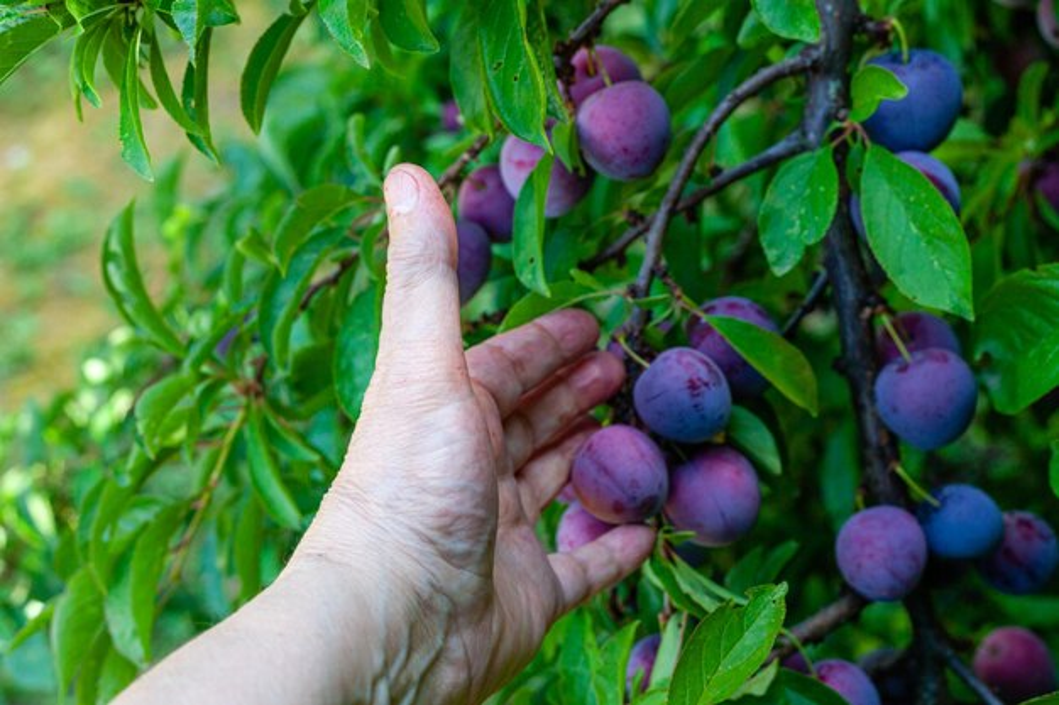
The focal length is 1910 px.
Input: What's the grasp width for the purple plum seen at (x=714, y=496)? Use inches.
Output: around 1.3 inches
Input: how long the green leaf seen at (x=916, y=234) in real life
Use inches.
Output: around 2.7 inches
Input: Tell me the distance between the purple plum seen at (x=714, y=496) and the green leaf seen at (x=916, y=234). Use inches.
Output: around 4.8 inches
